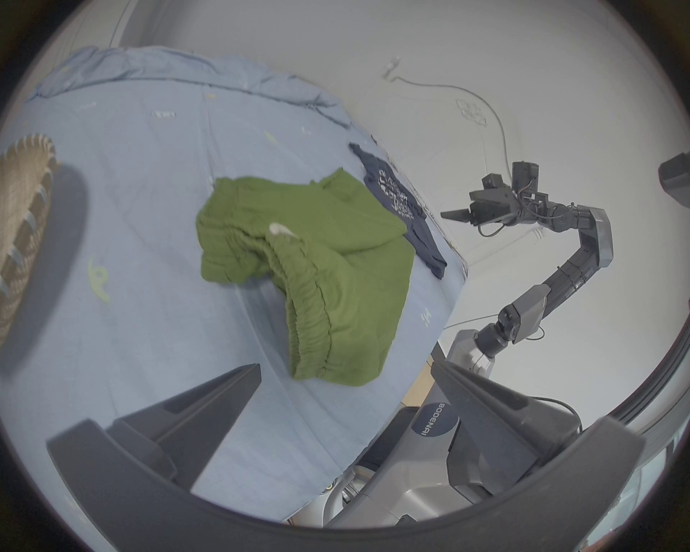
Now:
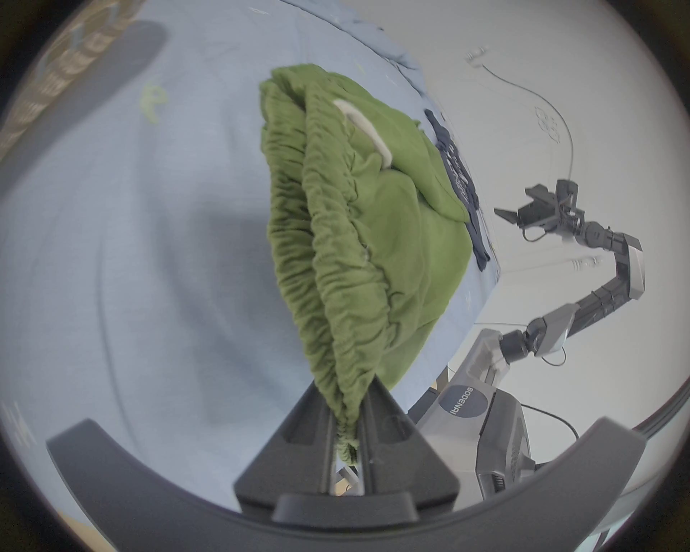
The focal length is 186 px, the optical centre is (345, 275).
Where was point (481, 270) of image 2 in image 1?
[439, 278]
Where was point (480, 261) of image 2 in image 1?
[436, 271]
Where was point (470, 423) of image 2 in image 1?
[439, 441]
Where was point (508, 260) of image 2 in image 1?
[472, 251]
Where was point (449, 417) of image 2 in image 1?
[418, 440]
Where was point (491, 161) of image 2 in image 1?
[427, 166]
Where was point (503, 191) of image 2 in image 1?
[446, 191]
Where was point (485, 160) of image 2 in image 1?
[422, 166]
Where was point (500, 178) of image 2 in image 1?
[440, 179]
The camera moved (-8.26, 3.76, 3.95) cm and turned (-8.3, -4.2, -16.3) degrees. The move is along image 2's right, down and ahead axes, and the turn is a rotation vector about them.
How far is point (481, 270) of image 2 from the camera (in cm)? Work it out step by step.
In image 1: (439, 278)
Lens distortion: too large to triangulate
Depth by eye: about 49.4 cm
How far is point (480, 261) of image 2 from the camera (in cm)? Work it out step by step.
In image 1: (436, 271)
Lens distortion: too large to triangulate
Depth by eye: about 48.5 cm
